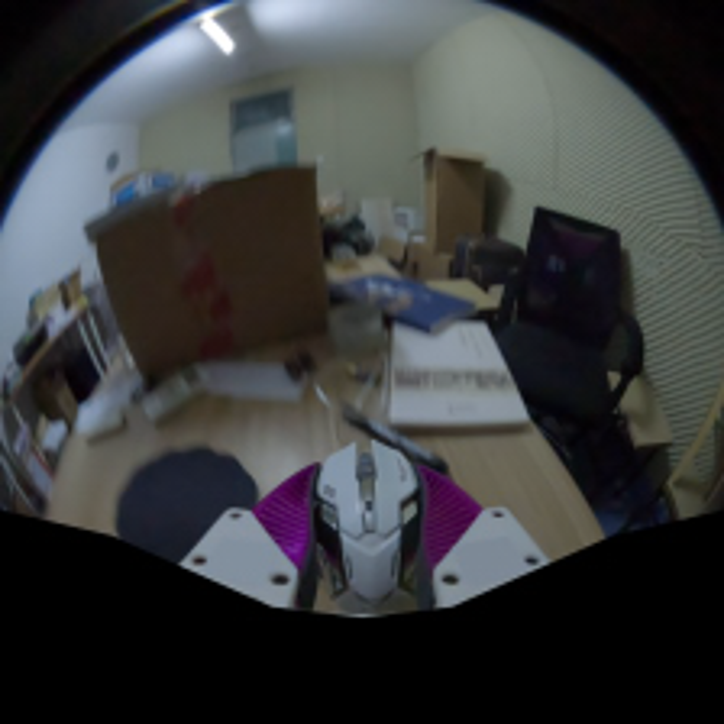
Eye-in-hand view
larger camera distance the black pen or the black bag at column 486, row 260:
The black bag
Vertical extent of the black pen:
0.6 in
